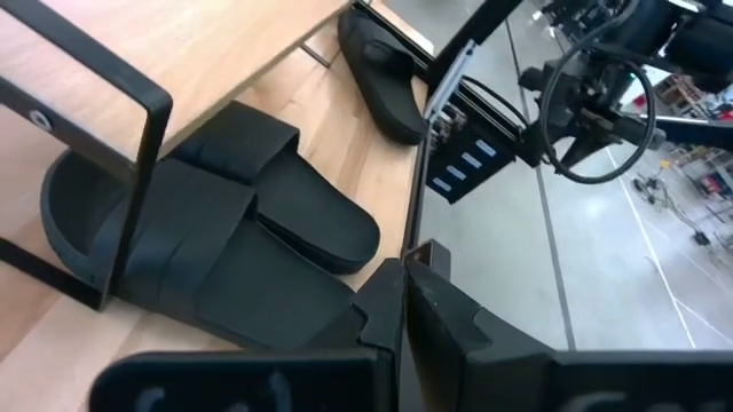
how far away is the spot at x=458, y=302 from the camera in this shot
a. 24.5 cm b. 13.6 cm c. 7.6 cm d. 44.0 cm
c
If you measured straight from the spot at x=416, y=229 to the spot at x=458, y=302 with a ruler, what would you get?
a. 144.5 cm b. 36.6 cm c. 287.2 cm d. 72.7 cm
b
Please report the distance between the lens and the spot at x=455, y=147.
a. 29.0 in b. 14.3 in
a
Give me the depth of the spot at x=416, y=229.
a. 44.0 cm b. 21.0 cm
a
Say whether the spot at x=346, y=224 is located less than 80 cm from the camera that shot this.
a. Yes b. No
a
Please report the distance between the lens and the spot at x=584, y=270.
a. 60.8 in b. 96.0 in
b
